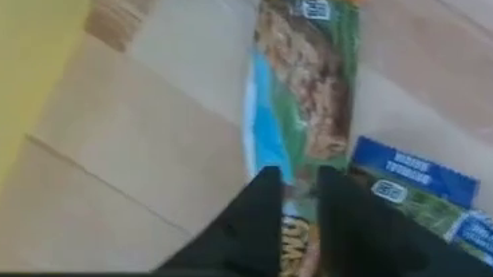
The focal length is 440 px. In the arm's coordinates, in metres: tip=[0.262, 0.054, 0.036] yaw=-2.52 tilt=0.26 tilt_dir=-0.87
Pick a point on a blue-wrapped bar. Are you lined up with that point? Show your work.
Blue-wrapped bar: pixel (430, 201)
Going straight down, the gripper lands at: (292, 158)
Gap right in the picture ≈ 0.046 m
Gap up in the picture ≈ -0.015 m
Picture right, in the arm's axes = (cos(yaw), sin(yaw)) = (cos(-2.52), sin(-2.52)) = (-0.813, -0.582)
Picture up, in the arm's axes = (-sin(yaw), cos(yaw)) = (0.582, -0.813)
Move = gap right × picture right + gap up × picture up = 0.046 × (-0.813, -0.582) + (-0.015) × (0.582, -0.813) = (-0.046, -0.015) m
Goal = tip + move = (0.262, 0.054) + (-0.046, -0.015) = (0.216, 0.039) m
Length of the move = √((-0.046)² + (-0.015)²) = 0.048 m
Lined up (within 0.02 m)? 0.048 ≥ 0.02, so no
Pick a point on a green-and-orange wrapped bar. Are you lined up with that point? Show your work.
Green-and-orange wrapped bar: pixel (306, 86)
Going straight down, the gripper lands at: (292, 158)
Gap right in the picture ≈ 0.004 m
Gap up in the picture ≈ 0.023 m
Picture right, in the arm's axes = (cos(yaw), sin(yaw)) = (cos(-2.52), sin(-2.52)) = (-0.813, -0.582)
Picture up, in the arm's axes = (-sin(yaw), cos(yaw)) = (0.582, -0.813)
Move = gap right × picture right + gap up × picture up = 0.004 × (-0.813, -0.582) + 0.023 × (0.582, -0.813) = (0.010, -0.021) m
Goal = tip + move = (0.262, 0.054) + (0.010, -0.021) = (0.272, 0.033) m
Length of the move = √(0.010² + (-0.021)²) = 0.023 m
Lined up (within 0.02 m)? 0.023 ≥ 0.02, so no
